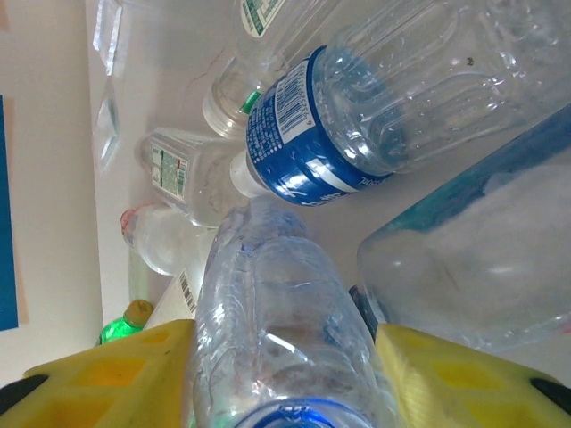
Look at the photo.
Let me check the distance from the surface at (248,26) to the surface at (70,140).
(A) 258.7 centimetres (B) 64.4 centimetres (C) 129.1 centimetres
B

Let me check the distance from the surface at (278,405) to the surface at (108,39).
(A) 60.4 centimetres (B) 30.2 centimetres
A

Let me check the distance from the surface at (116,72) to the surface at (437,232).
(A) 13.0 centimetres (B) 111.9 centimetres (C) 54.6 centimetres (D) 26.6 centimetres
C

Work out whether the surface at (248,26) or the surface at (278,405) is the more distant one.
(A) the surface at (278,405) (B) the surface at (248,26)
B

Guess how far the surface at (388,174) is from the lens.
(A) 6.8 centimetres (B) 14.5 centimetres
B

